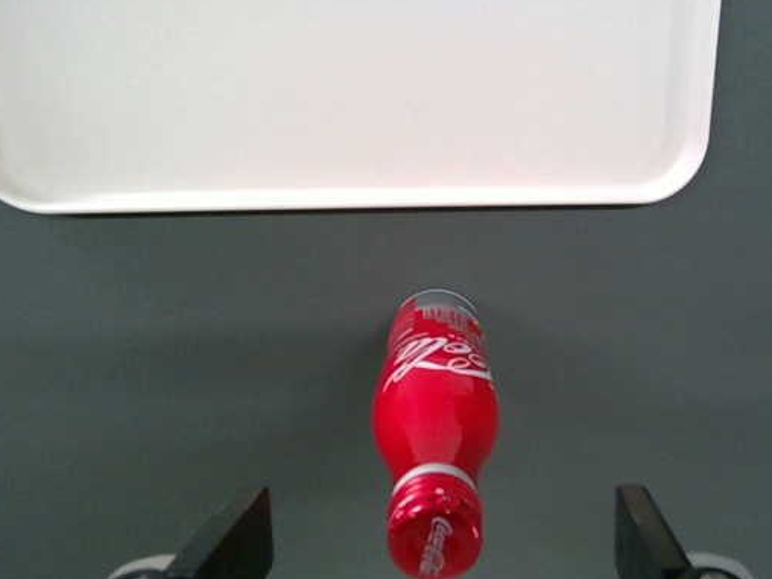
Which way should the camera turn, right or left, for the tray at 181,70 to still be visible after whatever is at the centre of the current view has left the frame?
A. left B. right
A
Which side of the image centre is crowded by the tray at 181,70, right or left?
A. right B. left
B
